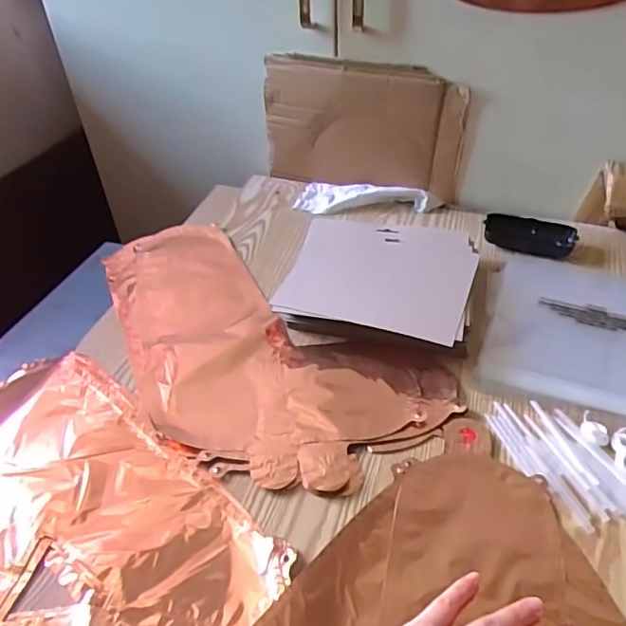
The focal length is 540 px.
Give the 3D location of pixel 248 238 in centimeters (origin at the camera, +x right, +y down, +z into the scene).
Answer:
(-8.8, -10.2, 74.4)

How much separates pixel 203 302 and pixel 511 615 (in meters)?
0.44

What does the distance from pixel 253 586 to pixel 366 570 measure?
0.269 feet

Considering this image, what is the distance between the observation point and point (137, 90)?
104.0cm

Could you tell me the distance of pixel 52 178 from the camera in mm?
1112

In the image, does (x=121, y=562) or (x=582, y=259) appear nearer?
(x=121, y=562)

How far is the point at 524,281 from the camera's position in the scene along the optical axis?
2.088ft

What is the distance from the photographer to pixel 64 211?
3.764 ft

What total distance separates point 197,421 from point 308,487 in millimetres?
126

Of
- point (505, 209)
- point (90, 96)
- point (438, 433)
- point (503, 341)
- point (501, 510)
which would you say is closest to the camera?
point (501, 510)

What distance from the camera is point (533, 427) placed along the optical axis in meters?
0.48

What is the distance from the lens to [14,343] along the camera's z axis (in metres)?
0.61

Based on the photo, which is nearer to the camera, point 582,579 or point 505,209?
point 582,579

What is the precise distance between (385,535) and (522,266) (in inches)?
15.53

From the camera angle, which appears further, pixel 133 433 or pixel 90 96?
pixel 90 96

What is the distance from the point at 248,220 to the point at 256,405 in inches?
13.61

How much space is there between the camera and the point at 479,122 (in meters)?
0.72

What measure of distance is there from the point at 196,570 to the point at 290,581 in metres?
0.07

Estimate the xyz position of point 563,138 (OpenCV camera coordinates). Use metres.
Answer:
(0.324, -0.226, 0.700)

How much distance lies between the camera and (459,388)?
52.0 cm

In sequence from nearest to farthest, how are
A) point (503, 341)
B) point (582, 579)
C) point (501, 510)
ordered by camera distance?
1. point (582, 579)
2. point (501, 510)
3. point (503, 341)

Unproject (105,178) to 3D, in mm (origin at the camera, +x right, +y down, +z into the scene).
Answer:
(-409, -265, 1067)

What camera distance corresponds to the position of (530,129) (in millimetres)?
704
